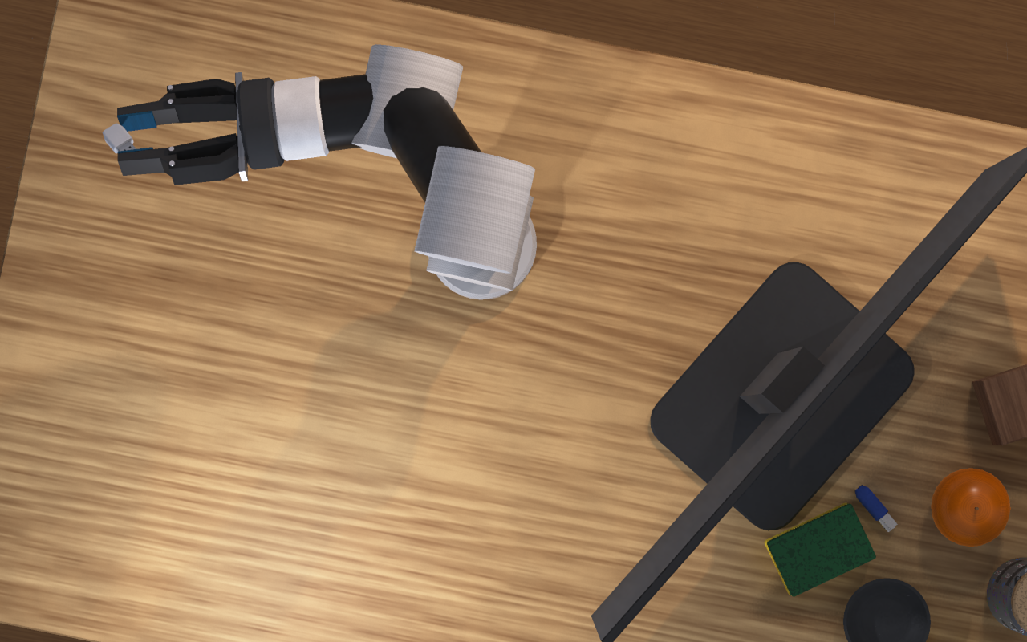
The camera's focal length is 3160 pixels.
does the USB stick at 118,138 sit further than 1 meter away from the lens
(yes/no) Yes
Compute the depth of the surface at 768,420 in camera coordinates. Answer in meters. Round it. Answer in a sentence. The surface at 768,420 sits 2.9 meters from the camera.
What distance is the monitor at 790,388 from the camera at, in meters? Round it. Answer in a sentence. The depth of the monitor at 790,388 is 2.7 meters.
What's the depth of the bowl at 886,613 in this frame, in meters? Round it. Answer in a sentence. The camera is separated from the bowl at 886,613 by 3.0 meters.
Depth of the plug at 874,507 from the viewer, in meters? Round it. Answer in a sentence. The camera's distance to the plug at 874,507 comes out to 3.0 meters.
Let me know the depth of the surface at 10,623. Answer in meters. Round it. Answer in a sentence. From the viewpoint of this photo, the surface at 10,623 is 3.0 meters away.
Are the camera and the surface at 290,438 separated by more than 2 meters? (yes/no) Yes
